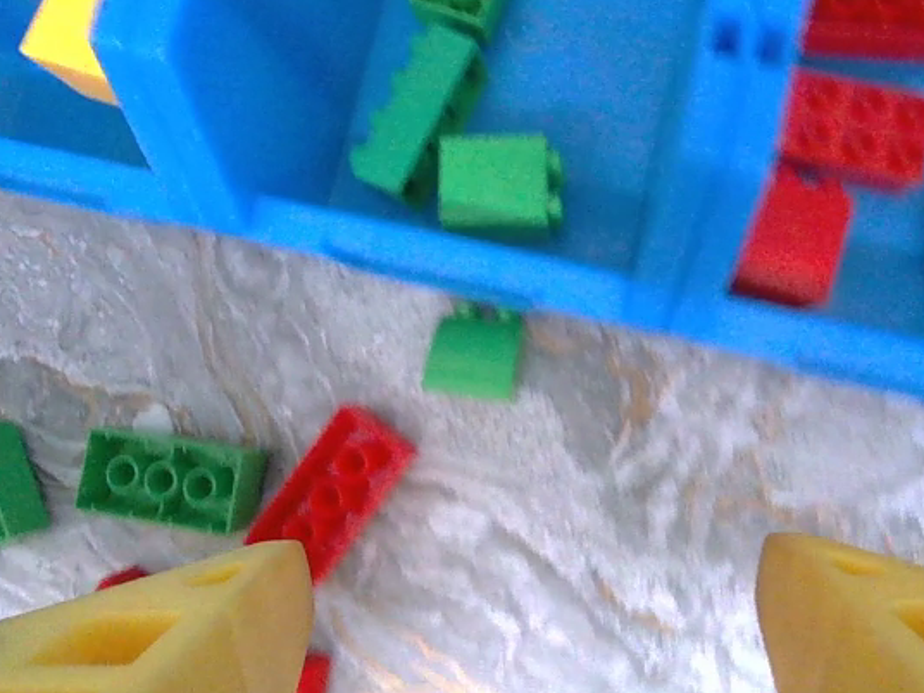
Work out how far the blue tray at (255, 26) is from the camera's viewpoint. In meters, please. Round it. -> That's 0.20 meters.
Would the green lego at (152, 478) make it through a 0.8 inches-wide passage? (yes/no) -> no
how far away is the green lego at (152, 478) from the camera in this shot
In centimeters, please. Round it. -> 25 centimeters or so.
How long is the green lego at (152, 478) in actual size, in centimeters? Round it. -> My estimate is 7 centimeters.
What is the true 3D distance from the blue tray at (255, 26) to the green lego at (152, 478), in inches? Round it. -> About 7 inches apart.
